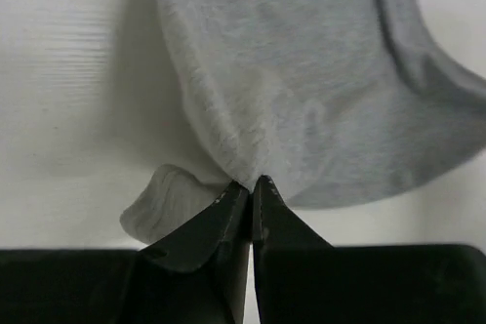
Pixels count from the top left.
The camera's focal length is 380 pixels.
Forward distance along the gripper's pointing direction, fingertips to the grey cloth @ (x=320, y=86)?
162 mm
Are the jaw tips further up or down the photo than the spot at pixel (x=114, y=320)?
Up
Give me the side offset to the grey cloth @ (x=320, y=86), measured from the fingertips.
Right: 53 mm
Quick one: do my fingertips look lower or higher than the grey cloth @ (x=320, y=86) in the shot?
Lower
